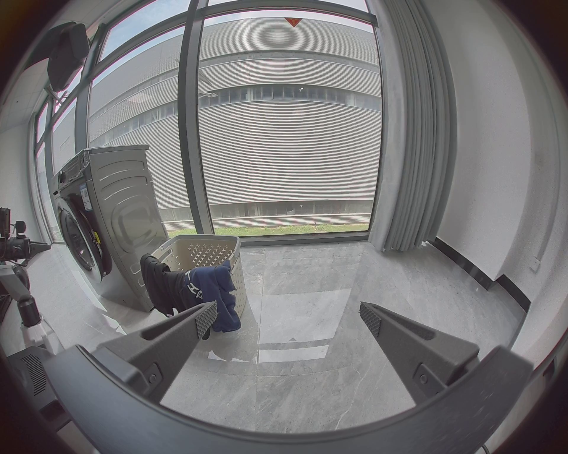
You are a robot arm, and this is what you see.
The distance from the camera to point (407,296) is 27.4 in.
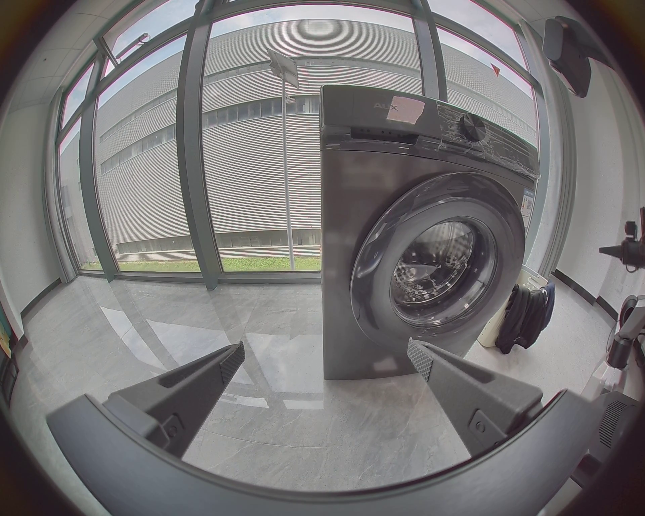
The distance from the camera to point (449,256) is 16.1 in.
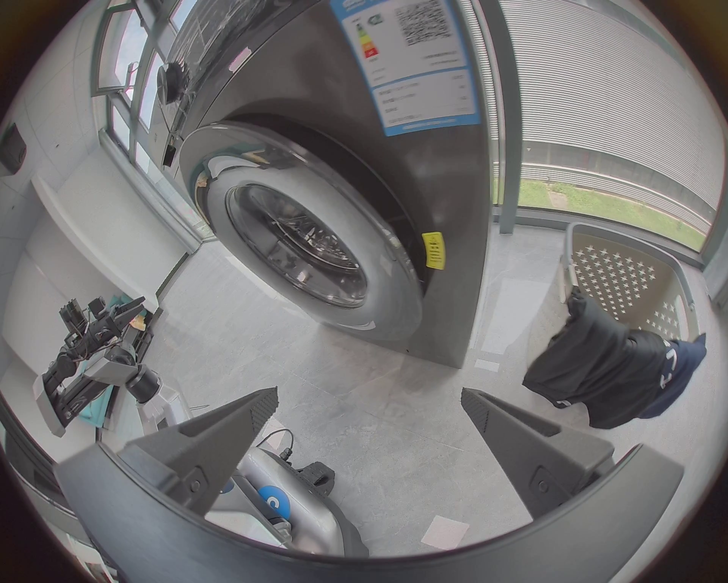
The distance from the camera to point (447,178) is 5.2 in.
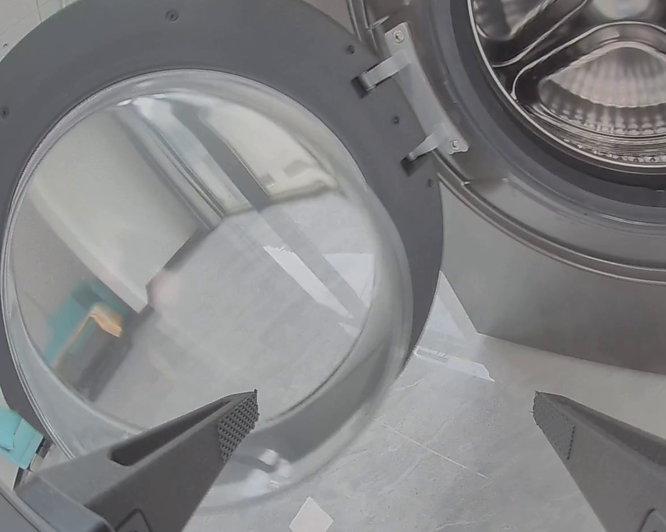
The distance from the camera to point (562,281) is 11.1 in.
